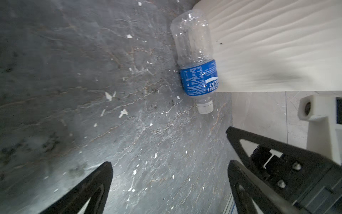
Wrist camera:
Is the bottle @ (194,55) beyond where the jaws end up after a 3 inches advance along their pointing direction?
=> yes
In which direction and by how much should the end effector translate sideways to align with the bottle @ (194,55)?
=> right: 39 millimetres
